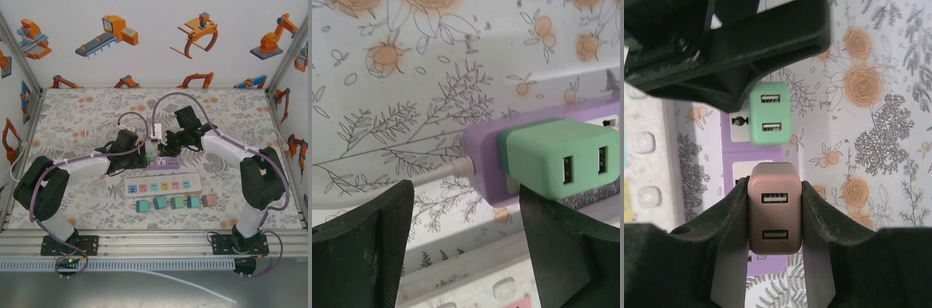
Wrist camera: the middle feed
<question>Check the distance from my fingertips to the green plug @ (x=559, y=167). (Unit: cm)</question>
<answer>~6.2 cm</answer>
